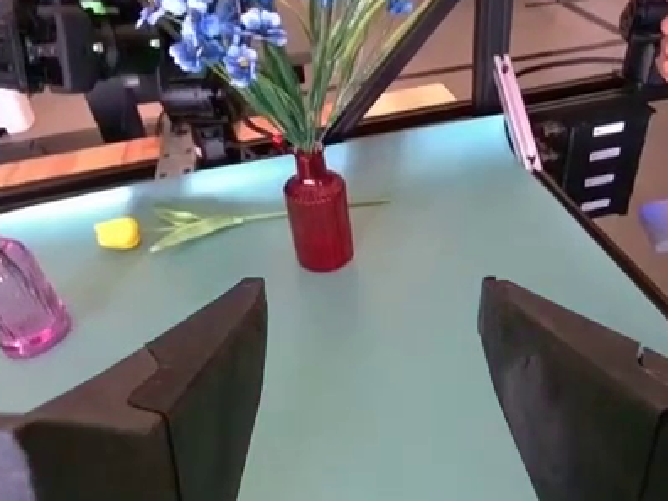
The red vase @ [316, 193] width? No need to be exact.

The red vase @ [316, 193] is approximately 6 centimeters in width.

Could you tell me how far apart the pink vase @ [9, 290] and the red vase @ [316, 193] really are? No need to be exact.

Measured point to point, the pink vase @ [9, 290] and the red vase @ [316, 193] are 28 centimeters apart.

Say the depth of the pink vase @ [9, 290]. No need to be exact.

Measured from the camera, the pink vase @ [9, 290] is 46 centimeters away.

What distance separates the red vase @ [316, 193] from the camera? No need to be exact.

From the lens, the red vase @ [316, 193] is about 50 centimeters away.

